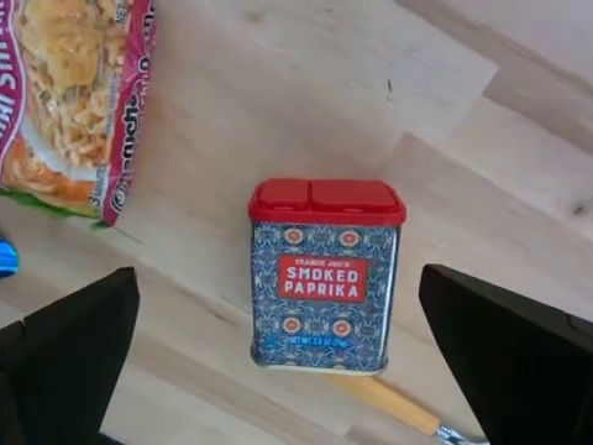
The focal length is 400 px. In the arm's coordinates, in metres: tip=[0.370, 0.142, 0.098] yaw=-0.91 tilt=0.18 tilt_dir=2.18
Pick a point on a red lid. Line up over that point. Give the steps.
Red lid: pixel (326, 202)
Going straight down, the gripper lands at: (304, 216)
Gap right in the picture: about 0.008 m
Gap up in the picture: about 0.005 m
Picture right, in the arm's axes = (cos(yaw), sin(yaw)) = (cos(-0.91), sin(-0.91)) = (0.614, -0.790)
Picture up, in the arm's axes = (-sin(yaw), cos(yaw)) = (0.790, 0.614)
Move = gap right * picture right + gap up * picture up = 0.008 * (0.614, -0.790) + 0.005 * (0.790, 0.614) = (0.009, -0.003) m
Goal = tip + move = (0.370, 0.142) + (0.009, -0.003) = (0.379, 0.139) m
Length of the move = sqrt(0.009^2 + (-0.003)^2) = 0.009 m
Lined up already (within 0.02 m)? 0.009 < 0.02, so yes
